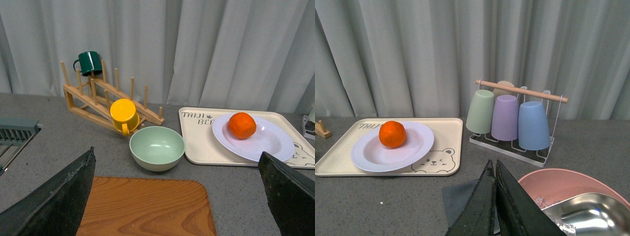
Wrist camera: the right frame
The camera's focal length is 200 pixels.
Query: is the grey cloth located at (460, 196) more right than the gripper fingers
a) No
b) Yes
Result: a
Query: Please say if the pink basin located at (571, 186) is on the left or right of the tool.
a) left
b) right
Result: b
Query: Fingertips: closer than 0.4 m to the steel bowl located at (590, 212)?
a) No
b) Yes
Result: b
